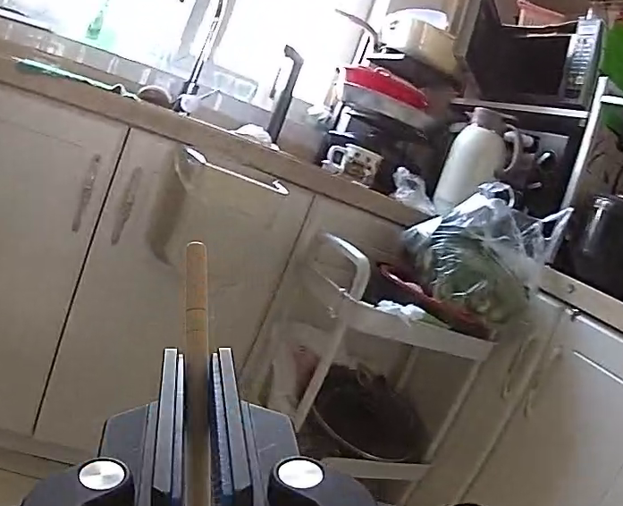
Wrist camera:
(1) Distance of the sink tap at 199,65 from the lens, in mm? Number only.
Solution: 1305
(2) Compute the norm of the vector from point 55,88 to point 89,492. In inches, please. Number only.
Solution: 35.6
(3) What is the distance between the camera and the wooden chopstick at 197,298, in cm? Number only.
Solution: 13.9
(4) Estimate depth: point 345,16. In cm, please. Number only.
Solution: 146.9
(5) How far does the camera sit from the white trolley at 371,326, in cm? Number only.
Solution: 85.9
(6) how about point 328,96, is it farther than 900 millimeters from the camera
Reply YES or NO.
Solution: YES
